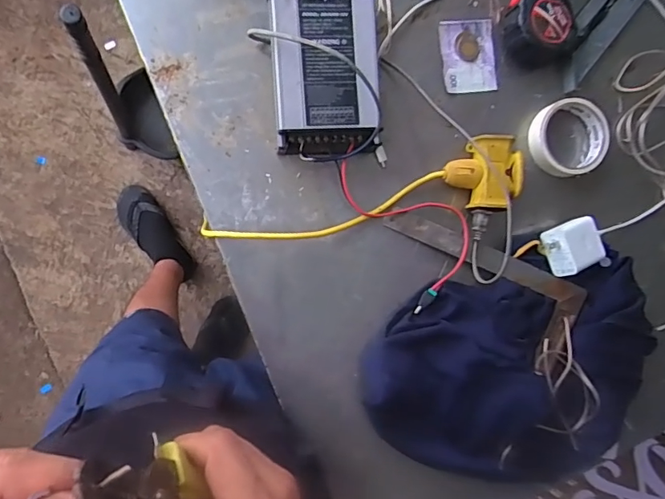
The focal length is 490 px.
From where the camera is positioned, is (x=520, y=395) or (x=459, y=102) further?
(x=459, y=102)

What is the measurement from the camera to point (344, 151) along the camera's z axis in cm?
54.7

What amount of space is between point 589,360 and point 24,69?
54.10 inches

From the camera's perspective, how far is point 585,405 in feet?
1.885

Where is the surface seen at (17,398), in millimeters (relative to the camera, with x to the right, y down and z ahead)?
(-783, 369, 1188)

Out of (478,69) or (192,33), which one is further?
(478,69)

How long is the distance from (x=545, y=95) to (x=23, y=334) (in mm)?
1247

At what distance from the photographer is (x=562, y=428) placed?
562mm

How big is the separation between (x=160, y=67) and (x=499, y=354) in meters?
0.483

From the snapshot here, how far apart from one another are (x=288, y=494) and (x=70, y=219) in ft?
3.785

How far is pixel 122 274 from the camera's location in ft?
3.991

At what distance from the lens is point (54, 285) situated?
118.2 centimetres

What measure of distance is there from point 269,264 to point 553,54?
0.425 meters

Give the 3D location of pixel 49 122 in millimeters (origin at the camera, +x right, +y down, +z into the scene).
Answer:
(-702, -315, 1207)

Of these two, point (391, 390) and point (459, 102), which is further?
point (459, 102)

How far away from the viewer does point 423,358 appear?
55.9 cm

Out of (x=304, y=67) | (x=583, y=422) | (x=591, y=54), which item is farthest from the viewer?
(x=591, y=54)

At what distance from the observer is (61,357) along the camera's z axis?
1.181 m

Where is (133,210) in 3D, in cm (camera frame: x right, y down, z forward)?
(-49.7, -9.7, 121.6)

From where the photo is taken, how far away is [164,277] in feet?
3.458

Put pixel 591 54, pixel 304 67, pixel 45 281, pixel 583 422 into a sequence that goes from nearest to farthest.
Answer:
pixel 304 67 → pixel 583 422 → pixel 591 54 → pixel 45 281

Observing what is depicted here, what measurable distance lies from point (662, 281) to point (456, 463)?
36.7 centimetres

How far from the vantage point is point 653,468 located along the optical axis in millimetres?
1213
